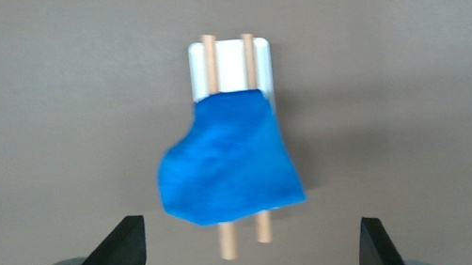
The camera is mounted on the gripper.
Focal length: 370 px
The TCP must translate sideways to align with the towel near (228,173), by 1.5 inches left.
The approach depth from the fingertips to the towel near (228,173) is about 8.1 inches.
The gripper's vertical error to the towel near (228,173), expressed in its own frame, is 1.1 inches down.
